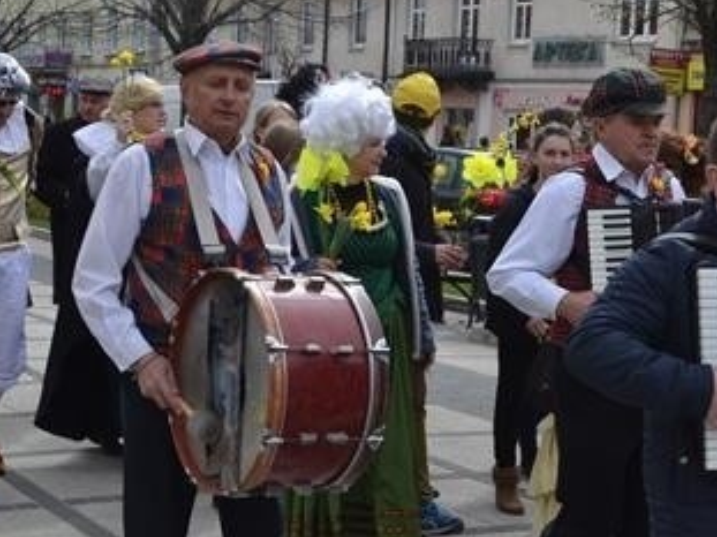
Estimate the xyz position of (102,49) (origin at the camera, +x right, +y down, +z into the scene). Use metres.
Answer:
(-8.98, -7.70, 62.88)

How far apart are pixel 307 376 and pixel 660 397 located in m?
1.20

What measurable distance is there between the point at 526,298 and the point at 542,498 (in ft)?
3.68

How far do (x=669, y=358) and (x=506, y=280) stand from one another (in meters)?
1.89

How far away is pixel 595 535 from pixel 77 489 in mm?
3574

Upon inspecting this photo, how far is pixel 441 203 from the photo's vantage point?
2189 cm

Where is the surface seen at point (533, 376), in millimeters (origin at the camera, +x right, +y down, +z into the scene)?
(614, 380, 6191)

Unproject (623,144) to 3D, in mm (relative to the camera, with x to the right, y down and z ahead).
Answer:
(835, -392, 5560)

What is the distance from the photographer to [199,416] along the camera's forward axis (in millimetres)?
4909

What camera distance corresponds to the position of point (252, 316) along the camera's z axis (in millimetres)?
4756

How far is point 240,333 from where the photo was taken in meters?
4.84

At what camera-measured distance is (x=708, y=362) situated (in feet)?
12.3

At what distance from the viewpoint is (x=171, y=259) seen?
508cm

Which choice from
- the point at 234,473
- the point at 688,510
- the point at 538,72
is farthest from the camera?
the point at 538,72

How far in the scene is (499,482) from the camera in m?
8.37

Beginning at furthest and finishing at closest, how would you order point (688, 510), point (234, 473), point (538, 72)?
point (538, 72) → point (234, 473) → point (688, 510)

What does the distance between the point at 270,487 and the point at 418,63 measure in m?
40.2

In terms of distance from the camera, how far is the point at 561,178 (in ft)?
18.9

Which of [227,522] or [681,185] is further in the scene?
[681,185]

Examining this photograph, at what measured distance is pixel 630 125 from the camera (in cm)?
553

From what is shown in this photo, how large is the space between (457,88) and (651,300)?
40160 mm

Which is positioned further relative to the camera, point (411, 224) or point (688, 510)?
point (411, 224)

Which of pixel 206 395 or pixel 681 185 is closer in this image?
pixel 206 395
